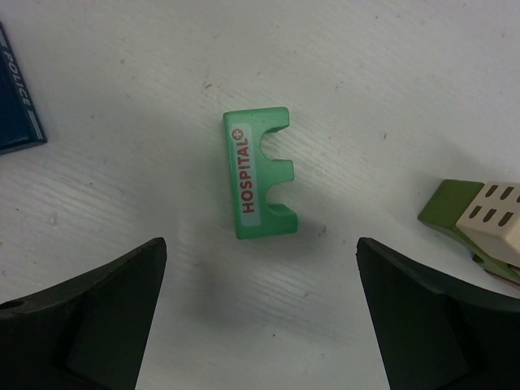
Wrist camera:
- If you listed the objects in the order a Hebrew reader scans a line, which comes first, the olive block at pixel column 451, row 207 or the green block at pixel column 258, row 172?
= the olive block
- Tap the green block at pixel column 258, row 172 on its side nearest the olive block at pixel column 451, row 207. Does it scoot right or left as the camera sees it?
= left
